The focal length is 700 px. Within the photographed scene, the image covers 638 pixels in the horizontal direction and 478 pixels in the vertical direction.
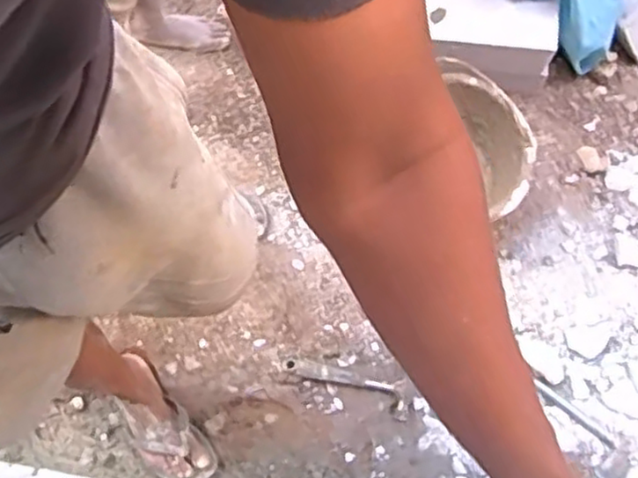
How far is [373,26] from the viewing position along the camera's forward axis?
0.882 ft

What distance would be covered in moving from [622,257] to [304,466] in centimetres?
69.9

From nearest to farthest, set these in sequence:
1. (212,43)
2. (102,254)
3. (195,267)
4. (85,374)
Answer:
(102,254) → (195,267) → (85,374) → (212,43)

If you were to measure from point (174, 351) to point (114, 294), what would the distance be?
60.4 cm

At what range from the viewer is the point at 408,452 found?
48.70 inches

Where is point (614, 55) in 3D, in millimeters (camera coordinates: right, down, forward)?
(583, -362, 1429)

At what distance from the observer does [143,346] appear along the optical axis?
4.290ft

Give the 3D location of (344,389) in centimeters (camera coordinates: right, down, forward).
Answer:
(4.5, 27.5, 127.9)

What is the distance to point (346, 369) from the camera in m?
1.256

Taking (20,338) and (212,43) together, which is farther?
(212,43)

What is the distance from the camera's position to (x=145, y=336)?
1312mm

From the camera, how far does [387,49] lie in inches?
11.11

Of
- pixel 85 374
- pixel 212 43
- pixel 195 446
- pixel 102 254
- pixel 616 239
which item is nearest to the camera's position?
pixel 102 254

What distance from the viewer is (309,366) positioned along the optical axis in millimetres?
1257

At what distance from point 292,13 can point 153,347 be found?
1.129 m

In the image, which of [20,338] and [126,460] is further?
[126,460]

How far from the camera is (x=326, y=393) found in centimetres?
127.0

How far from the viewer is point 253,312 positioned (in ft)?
4.305

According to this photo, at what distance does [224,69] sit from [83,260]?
99.7 centimetres

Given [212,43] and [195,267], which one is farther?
[212,43]

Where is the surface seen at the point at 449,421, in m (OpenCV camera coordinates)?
(0.079, 0.111, 0.429)

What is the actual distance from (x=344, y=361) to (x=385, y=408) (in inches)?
4.47

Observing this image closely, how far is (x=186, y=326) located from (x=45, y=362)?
55.7 centimetres
